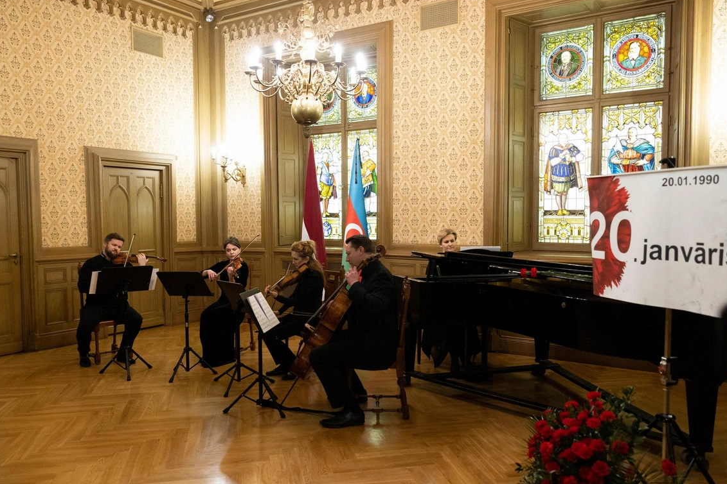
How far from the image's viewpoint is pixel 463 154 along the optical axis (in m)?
6.73

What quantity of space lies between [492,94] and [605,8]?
4.90 feet

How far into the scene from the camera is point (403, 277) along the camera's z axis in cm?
473

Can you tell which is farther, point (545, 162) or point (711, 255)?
point (545, 162)

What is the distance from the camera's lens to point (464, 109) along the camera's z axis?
6.71 metres

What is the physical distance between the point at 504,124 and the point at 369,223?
238 cm

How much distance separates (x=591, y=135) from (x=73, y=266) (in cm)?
628

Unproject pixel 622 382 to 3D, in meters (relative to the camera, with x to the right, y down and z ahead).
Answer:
(2.38, 1.29, 5.37)

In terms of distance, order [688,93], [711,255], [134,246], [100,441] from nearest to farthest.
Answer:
[711,255] < [100,441] < [688,93] < [134,246]

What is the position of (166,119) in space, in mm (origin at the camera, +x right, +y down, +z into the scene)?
(-2769, -1727, 8209)

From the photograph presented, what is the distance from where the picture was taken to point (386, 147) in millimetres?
7268

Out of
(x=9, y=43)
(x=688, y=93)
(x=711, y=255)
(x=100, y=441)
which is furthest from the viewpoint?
(x=9, y=43)

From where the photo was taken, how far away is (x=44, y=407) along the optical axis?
4715 millimetres

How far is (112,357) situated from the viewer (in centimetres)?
650

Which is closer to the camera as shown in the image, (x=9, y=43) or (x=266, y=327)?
(x=266, y=327)

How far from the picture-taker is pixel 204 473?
3.48m

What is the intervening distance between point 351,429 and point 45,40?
19.1 feet

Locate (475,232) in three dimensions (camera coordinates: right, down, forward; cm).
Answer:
(127, -11, 668)

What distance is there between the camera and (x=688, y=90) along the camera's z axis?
554 cm

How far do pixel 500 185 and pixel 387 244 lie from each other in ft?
5.22

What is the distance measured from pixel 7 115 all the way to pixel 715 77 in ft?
23.9

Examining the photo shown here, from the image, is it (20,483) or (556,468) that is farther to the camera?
(20,483)

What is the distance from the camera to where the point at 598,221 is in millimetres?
2318
